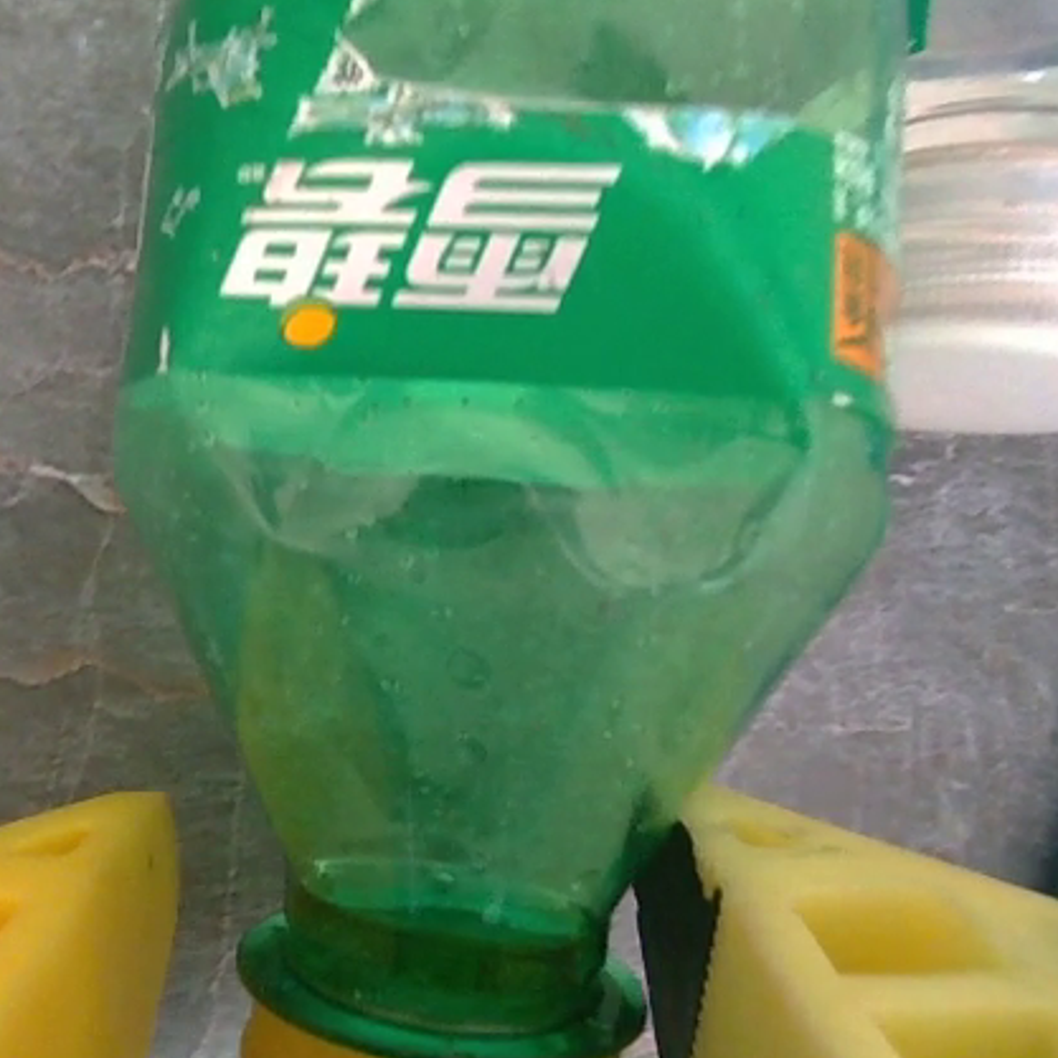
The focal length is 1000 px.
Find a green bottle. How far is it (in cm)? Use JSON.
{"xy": [501, 366], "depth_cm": 6.5}
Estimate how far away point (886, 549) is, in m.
0.14
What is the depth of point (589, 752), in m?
0.07
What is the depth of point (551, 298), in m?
0.07
